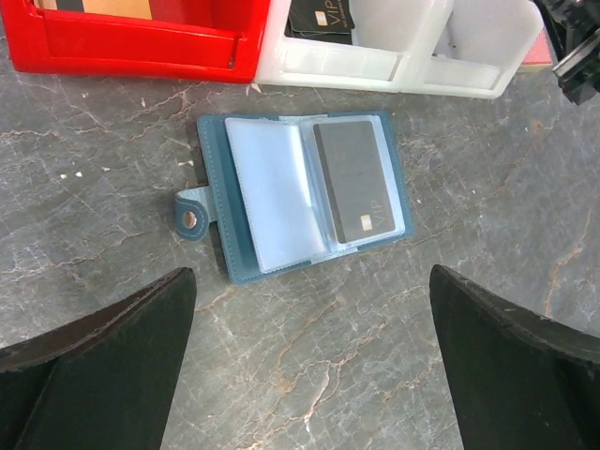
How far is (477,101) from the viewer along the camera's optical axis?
0.391 m

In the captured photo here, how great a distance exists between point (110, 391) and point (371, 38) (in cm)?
30.4

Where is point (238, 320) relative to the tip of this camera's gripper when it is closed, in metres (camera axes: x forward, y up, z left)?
(0.101, -0.039, 0.042)

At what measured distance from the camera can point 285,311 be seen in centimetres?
26.6

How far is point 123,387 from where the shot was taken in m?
0.094

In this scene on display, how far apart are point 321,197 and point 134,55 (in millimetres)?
139

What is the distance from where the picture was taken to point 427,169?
1.135ft

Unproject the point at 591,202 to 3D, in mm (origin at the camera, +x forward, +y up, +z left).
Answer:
(471, 28, -352)

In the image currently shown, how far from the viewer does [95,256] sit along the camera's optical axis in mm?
219

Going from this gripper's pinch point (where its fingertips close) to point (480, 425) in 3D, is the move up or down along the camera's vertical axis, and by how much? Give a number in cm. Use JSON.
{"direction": "down", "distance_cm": 3.3}

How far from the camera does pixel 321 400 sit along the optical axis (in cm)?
26.9

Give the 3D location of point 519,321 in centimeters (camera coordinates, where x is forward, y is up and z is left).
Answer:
(9.1, -2.2, -5.1)

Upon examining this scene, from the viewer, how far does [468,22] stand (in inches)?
14.64

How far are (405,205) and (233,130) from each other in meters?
0.152

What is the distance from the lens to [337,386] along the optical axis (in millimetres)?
276

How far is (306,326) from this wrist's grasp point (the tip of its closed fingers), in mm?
132

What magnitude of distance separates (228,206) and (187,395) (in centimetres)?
11.0

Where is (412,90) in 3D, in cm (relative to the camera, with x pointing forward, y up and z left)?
(30.9, 10.4, -8.7)

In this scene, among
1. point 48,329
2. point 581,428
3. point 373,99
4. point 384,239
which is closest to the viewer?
point 581,428

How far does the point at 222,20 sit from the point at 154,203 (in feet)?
0.385

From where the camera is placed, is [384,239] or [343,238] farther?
[384,239]

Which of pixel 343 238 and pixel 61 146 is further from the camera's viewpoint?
pixel 343 238

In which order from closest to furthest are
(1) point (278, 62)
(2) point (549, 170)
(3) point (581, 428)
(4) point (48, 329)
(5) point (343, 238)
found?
1. (3) point (581, 428)
2. (4) point (48, 329)
3. (1) point (278, 62)
4. (5) point (343, 238)
5. (2) point (549, 170)

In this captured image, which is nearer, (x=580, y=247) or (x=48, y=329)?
(x=48, y=329)

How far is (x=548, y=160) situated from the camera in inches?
17.25

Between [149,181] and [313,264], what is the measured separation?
118 mm

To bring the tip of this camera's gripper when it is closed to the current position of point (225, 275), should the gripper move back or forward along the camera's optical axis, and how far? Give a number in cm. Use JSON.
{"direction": "forward", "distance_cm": 10.1}
